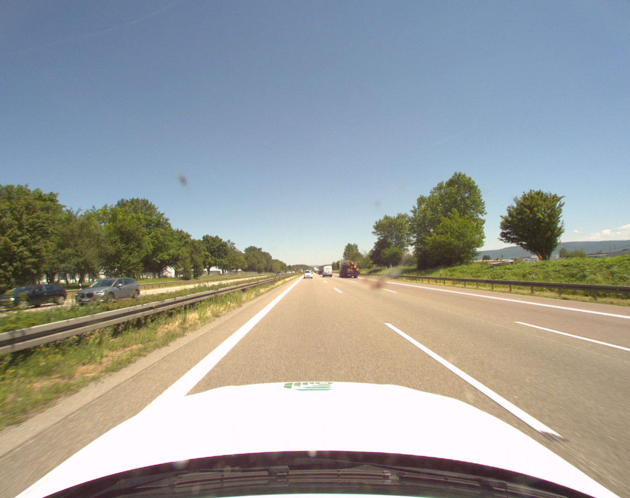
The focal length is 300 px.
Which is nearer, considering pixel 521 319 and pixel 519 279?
pixel 521 319

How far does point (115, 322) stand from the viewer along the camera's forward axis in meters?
6.10

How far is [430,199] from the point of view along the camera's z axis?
5145 cm

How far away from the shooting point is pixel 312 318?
31.3 feet

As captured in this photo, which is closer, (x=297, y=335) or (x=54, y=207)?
(x=297, y=335)

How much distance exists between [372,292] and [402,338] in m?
13.9

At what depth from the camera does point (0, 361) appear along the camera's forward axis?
11.0ft

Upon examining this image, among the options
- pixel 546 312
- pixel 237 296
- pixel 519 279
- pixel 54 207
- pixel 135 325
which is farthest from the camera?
pixel 54 207

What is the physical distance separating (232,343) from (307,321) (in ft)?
10.5

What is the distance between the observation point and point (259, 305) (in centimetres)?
1343

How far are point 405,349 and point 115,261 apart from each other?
45630mm

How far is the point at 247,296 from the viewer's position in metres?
16.9

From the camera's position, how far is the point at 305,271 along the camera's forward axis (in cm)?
5670

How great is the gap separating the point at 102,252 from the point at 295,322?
4324cm

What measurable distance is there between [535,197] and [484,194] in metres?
18.3

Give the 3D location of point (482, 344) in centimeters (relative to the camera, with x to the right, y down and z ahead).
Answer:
(333, 191, 606)

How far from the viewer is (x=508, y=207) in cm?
3207

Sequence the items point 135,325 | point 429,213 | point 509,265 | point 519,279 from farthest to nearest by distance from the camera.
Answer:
1. point 429,213
2. point 509,265
3. point 519,279
4. point 135,325

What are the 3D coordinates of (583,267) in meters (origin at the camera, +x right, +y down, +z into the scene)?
(16.65, 1.18, 19.37)

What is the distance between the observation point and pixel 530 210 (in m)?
29.2

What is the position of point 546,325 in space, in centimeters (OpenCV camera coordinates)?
(617, 204, 819)

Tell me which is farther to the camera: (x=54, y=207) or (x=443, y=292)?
(x=54, y=207)

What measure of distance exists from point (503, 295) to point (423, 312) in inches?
375
